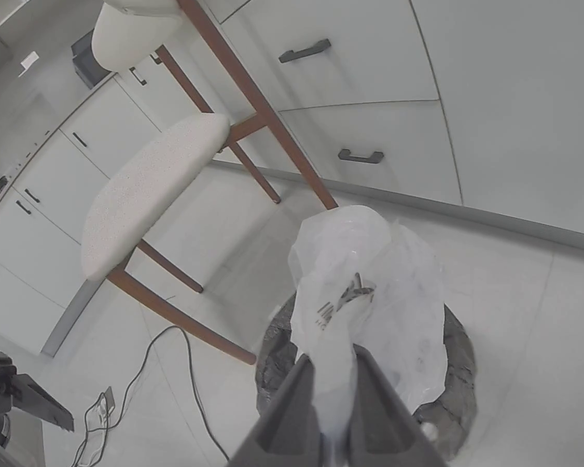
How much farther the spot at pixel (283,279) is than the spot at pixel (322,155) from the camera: 0.116 metres.
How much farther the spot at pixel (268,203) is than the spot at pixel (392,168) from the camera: 0.519 metres.
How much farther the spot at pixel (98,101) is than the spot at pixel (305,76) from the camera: 0.768 metres.
